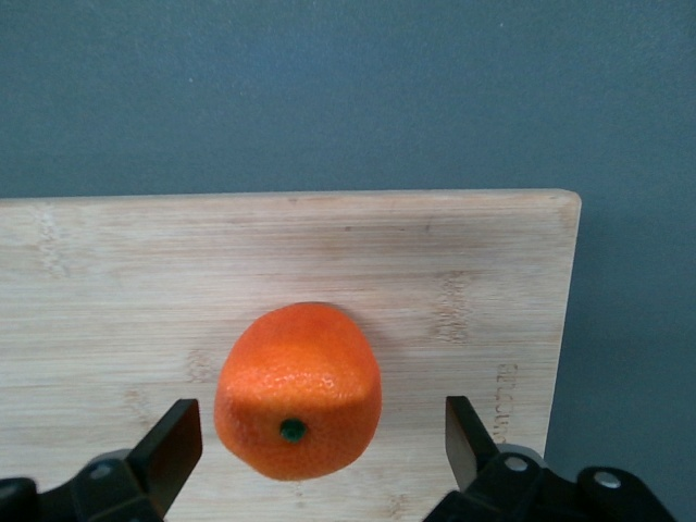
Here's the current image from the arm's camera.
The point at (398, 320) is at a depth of 20.0 cm.
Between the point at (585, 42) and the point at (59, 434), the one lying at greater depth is the point at (59, 434).
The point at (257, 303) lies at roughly 19.7 cm from the camera.
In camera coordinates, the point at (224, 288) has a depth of 19.4 cm.
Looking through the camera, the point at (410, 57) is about 17.8 cm away.
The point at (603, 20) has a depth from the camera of 17.5 cm.
